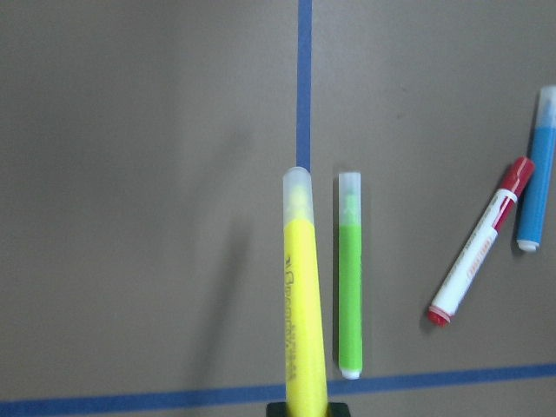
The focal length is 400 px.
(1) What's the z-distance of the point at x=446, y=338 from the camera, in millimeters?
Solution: Its depth is about 288 mm.
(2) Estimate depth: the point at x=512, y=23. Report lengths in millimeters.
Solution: Somewhere near 326 mm.
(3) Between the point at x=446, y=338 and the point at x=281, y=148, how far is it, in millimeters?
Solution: The distance is about 179 mm.
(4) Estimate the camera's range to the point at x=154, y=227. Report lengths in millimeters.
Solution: It's 245 mm away.
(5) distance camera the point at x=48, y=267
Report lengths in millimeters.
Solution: The depth is 230 mm.
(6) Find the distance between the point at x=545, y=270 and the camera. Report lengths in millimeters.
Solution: Close to 314 mm.
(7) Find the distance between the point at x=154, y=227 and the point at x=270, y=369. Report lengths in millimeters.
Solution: Approximately 115 mm.
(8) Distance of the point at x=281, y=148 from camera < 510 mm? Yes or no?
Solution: yes
